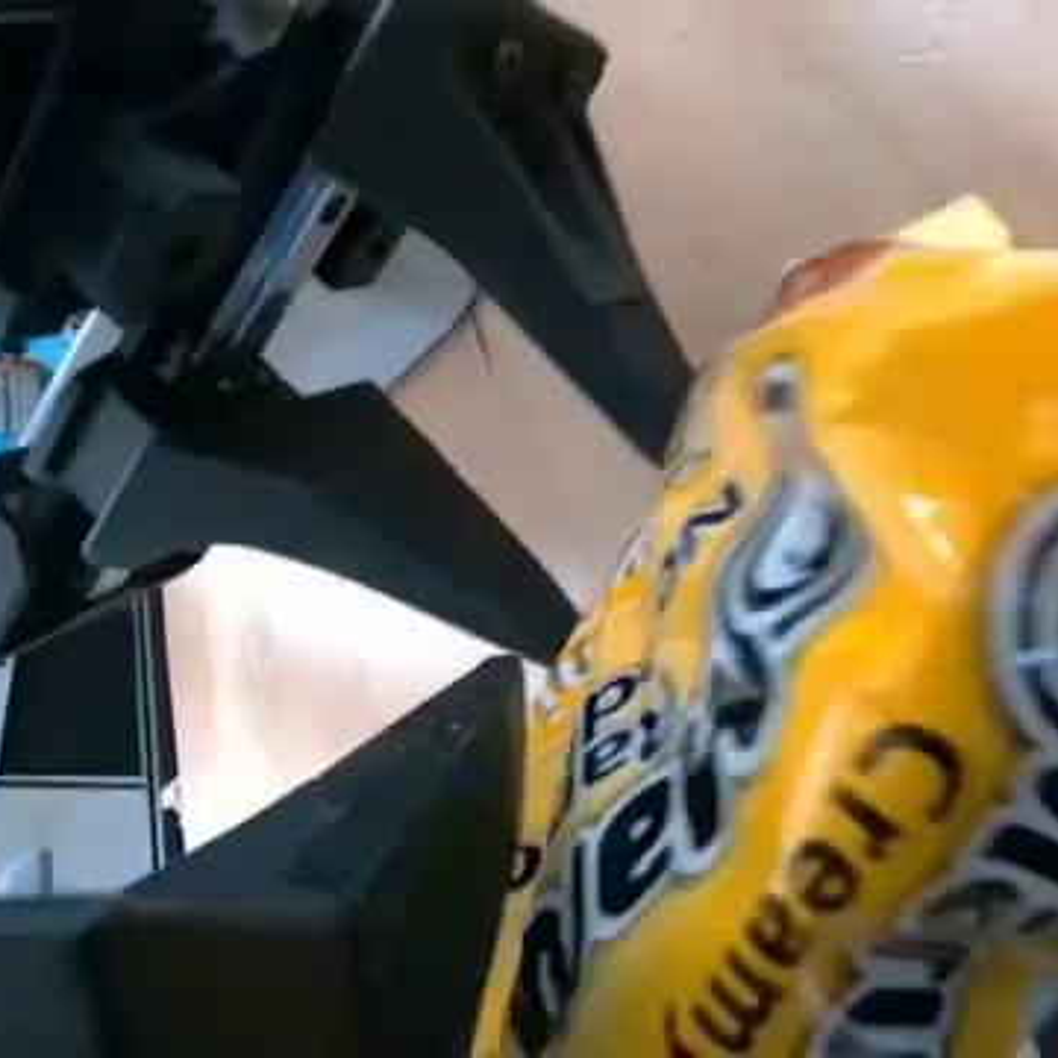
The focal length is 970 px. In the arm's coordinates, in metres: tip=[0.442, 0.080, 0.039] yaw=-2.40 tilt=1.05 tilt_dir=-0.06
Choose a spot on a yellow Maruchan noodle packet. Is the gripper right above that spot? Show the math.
Yellow Maruchan noodle packet: at (930, 677)
Spot straight below the gripper: (947, 722)
Error right in the image ≈ 0.044 m
Error up in the image ≈ -0.007 m (as if seen from straight overhead; perspective puts the point's pixel above the landing spot)
Image right, in the arm's axes = (cos(yaw), sin(yaw)) = (cos(-2.40), sin(-2.40)) = (-0.737, -0.675)
Image up, in the arm's axes = (-sin(yaw), cos(yaw)) = (0.675, -0.737)
Move = error right × image right + error up × image up = 0.044 × (-0.737, -0.675) + (-0.007) × (0.675, -0.737) = (-0.037, -0.025) m
New position = tip + move = (0.442, 0.080) + (-0.037, -0.025) = (0.405, 0.055) m
Length of the move = √((-0.037)² + (-0.025)²) = 0.045 m
Lined up (within 0.02 m)? 0.045 ≥ 0.02, so no
